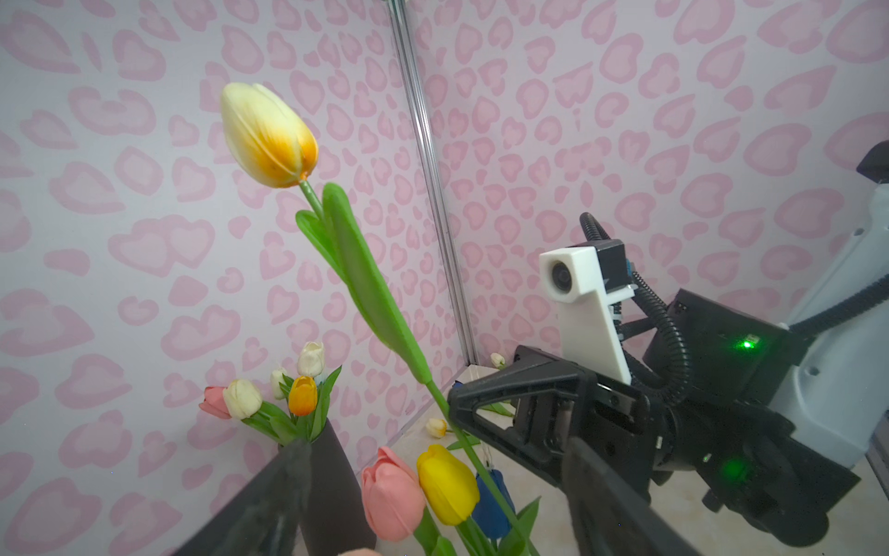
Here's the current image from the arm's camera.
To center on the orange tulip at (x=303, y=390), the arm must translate left.
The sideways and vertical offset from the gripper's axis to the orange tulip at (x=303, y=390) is 14.3 cm to the left and 17.8 cm down.
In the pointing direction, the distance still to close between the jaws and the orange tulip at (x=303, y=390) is 20.3 cm.
